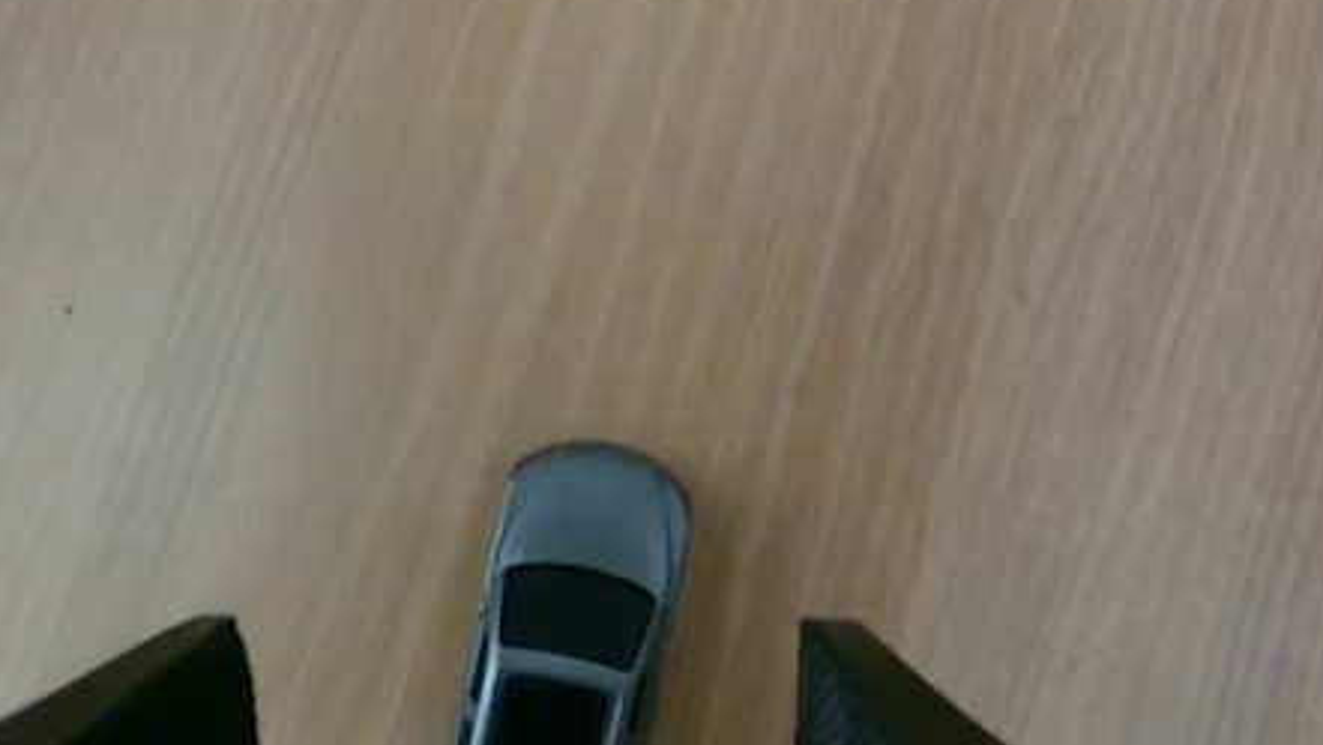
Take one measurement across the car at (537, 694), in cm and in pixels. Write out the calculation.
Real size ≈ 2.4 cm
Opposite edges: (467, 681), (652, 717)
Apparent size = √((652 - 467)² + (717 - 681)²) = 188 px
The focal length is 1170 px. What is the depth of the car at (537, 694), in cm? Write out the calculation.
Distance = focal length × real size / apparent size = 1170 × 2.4 / 188 = 14.9 cm
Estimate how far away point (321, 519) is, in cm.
17.2
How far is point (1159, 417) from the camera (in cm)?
16.8
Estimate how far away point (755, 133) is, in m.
0.178
